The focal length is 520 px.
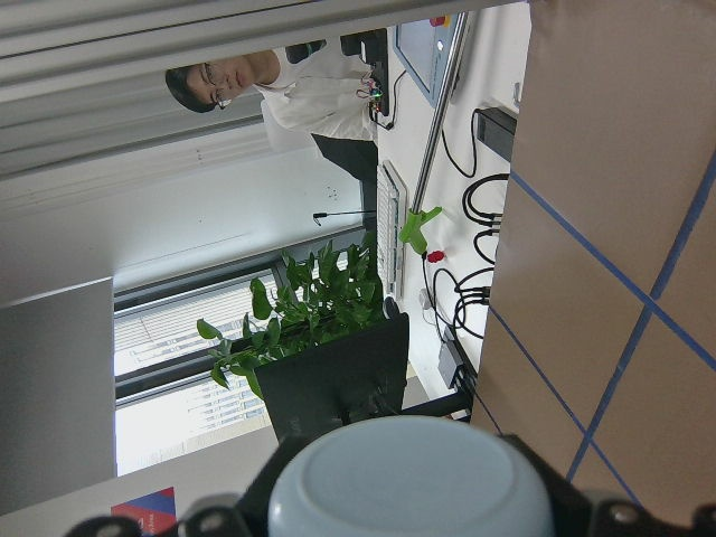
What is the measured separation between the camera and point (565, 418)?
26.76 inches

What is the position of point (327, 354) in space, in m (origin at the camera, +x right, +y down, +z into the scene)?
(-0.064, 0.165, 1.001)

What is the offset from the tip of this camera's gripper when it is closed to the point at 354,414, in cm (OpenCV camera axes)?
(-2.6, 27.6, 102.7)

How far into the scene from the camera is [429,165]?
2.922ft

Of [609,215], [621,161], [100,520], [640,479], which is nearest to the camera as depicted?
[100,520]

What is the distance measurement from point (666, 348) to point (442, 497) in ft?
1.455

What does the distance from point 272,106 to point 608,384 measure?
128.6cm

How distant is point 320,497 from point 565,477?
0.719 meters

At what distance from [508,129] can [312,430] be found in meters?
0.786

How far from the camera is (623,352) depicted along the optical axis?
1.743 feet

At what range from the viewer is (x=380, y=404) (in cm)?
119.2

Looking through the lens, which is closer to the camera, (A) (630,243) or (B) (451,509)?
(B) (451,509)

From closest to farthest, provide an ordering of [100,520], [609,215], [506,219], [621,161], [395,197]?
[100,520] < [621,161] < [609,215] < [506,219] < [395,197]

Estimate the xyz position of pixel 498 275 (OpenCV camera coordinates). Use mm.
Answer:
(199, 10, 749)

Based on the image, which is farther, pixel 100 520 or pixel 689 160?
pixel 689 160

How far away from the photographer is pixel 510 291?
2.377 ft

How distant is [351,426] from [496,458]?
1.52 inches

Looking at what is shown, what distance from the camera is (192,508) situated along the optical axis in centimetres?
11.4

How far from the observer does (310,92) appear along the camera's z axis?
4.975ft

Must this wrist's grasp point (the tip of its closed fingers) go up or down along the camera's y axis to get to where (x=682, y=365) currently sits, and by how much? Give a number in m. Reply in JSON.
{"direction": "down", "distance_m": 0.028}

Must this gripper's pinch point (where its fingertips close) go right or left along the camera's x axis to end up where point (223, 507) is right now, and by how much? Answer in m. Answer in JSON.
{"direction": "left", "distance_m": 0.041}

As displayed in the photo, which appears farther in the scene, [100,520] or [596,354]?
[596,354]

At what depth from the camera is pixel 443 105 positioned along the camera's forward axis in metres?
0.800

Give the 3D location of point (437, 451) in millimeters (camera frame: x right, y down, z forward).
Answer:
(19, 45, 128)

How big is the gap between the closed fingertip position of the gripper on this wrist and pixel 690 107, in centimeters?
36.3

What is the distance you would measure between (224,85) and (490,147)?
0.885 metres

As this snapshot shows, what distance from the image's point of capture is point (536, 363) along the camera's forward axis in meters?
0.714
